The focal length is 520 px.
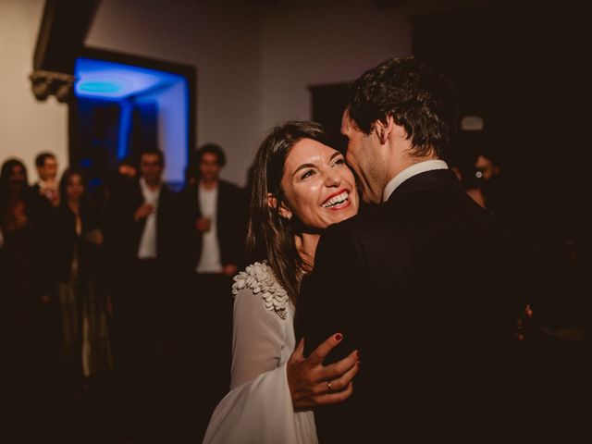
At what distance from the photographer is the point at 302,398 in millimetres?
1206

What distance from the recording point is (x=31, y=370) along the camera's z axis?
152 inches

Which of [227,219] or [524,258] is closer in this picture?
[524,258]

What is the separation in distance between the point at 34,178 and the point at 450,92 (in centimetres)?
453

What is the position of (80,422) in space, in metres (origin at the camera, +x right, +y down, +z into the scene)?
(-1.36, 1.26, 3.27)

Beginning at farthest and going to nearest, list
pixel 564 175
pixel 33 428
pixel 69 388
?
pixel 564 175 > pixel 69 388 > pixel 33 428

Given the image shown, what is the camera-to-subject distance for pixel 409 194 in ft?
3.65

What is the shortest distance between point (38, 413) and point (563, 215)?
436 cm

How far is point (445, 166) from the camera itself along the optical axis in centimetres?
118

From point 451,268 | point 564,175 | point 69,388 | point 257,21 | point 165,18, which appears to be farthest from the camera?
point 257,21

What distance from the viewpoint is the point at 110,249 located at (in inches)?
160

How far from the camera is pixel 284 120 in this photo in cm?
691

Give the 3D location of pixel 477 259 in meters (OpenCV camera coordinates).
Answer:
(0.36, 0.07, 1.02)

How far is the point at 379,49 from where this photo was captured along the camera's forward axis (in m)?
5.96

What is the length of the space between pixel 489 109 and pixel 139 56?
3.69 m

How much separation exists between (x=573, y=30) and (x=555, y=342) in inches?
119

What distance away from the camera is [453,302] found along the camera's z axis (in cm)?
100

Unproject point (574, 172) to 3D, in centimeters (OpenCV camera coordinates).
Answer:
(246, -44, 457)

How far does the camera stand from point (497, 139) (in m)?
4.90

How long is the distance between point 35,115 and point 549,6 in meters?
4.85

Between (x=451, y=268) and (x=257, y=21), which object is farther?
(x=257, y=21)

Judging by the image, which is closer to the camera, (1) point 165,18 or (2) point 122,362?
(2) point 122,362

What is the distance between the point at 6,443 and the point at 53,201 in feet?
6.56
